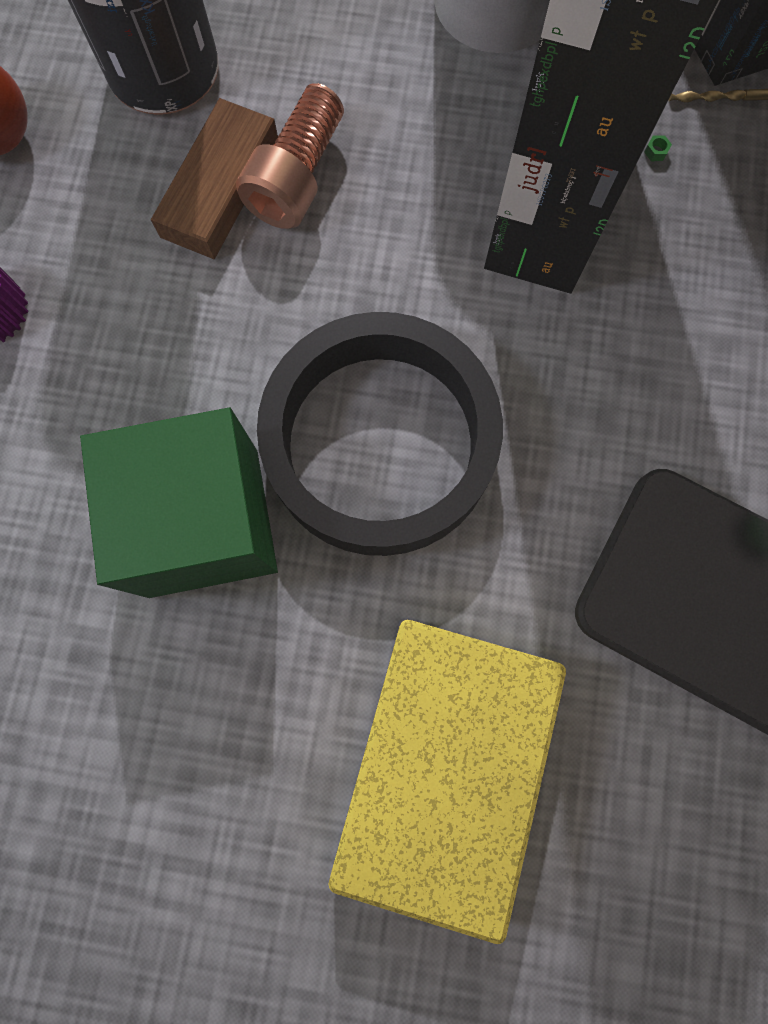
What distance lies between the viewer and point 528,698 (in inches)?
9.80

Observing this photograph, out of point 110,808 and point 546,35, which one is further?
point 110,808

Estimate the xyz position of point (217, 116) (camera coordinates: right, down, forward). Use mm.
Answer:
(-74, -175, 311)

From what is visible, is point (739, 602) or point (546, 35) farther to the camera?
point (739, 602)

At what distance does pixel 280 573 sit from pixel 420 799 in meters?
0.102

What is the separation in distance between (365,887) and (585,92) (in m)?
0.261

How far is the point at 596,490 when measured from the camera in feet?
0.955

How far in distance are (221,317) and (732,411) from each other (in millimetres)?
224

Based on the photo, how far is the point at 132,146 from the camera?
326 millimetres

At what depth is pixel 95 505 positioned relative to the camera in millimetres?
237

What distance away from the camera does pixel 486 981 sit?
25.4 cm

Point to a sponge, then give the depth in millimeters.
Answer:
(449, 781), 243 millimeters

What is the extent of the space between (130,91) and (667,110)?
24.7 centimetres

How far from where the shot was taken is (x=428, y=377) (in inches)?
11.88

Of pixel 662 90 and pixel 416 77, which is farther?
pixel 416 77

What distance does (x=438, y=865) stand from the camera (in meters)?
0.238

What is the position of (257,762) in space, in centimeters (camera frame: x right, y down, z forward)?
(-4.9, 9.6, 27.0)

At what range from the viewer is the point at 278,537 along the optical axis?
0.288 metres
